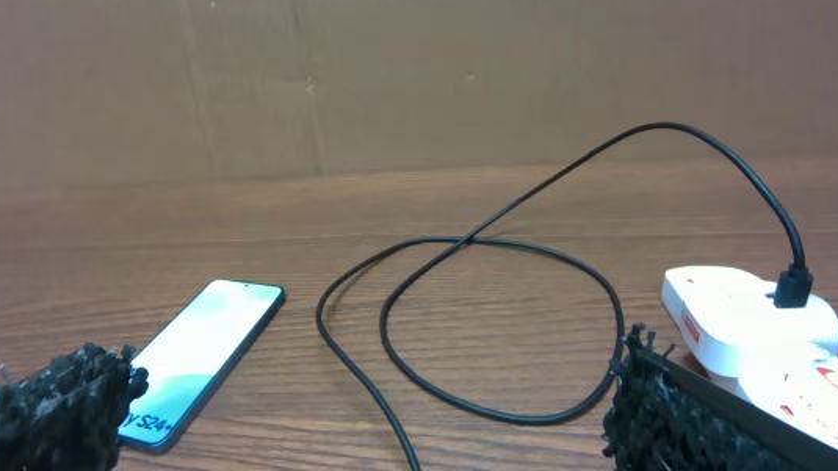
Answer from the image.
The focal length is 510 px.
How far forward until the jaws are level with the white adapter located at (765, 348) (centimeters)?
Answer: Roughly 13.4 centimeters
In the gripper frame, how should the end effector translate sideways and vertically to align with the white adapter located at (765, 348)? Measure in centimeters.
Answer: 20.3 centimeters to the right / 11.5 centimeters down
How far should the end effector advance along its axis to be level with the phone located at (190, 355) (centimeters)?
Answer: Roughly 20.9 centimeters
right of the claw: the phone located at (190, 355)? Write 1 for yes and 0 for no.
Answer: 0
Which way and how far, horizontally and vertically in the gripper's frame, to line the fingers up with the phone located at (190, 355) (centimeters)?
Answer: 13.6 centimeters to the left / 19.2 centimeters down
